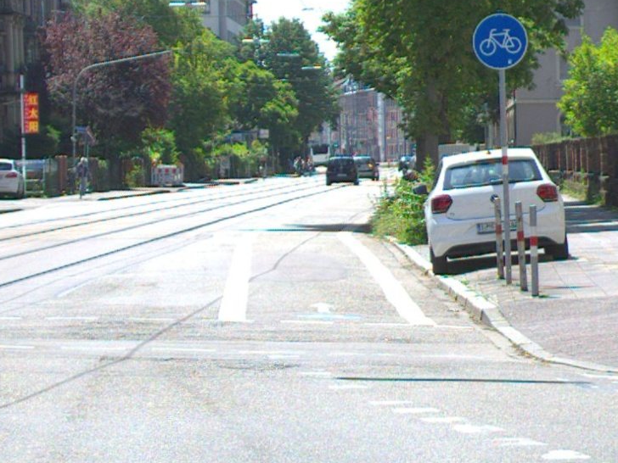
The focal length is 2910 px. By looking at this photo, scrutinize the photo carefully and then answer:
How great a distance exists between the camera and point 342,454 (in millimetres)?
14552

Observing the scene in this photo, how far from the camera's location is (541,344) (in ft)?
78.8

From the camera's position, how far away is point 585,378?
20129mm

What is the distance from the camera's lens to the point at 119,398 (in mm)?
18033

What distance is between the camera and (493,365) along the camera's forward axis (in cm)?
2148

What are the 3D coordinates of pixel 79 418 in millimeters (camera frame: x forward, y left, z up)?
(16757, 1312, -1063)

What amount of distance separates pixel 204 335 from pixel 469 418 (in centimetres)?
803

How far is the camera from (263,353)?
22.3 m

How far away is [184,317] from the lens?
26.7 meters

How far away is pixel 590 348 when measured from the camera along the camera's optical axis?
75.7 feet

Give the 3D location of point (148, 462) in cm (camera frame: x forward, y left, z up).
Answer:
(1425, 78, -112)

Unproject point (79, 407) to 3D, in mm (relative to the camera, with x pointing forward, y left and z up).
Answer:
(17399, 1367, -1040)

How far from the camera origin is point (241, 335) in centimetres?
2427
